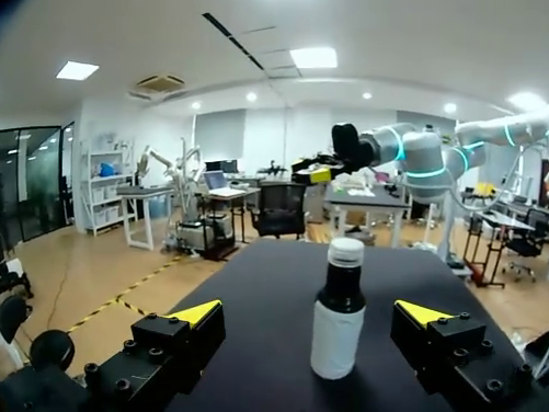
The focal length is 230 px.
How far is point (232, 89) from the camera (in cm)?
313.3
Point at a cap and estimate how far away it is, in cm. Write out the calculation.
Position in the image: (345, 252)
Edge pixels: (329, 250), (363, 254)
Size in the image = sqrt((363 - 329)^2 + (254 - 250)^2) = 34 px
True size ≈ 3.7 cm
Depth = focal length * true size / size in the image = 230 * 3.7 / 34 = 25.0 cm
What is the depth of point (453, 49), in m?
1.589
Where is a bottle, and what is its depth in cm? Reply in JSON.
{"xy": [338, 318], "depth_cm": 24.4}
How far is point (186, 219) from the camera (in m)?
2.392
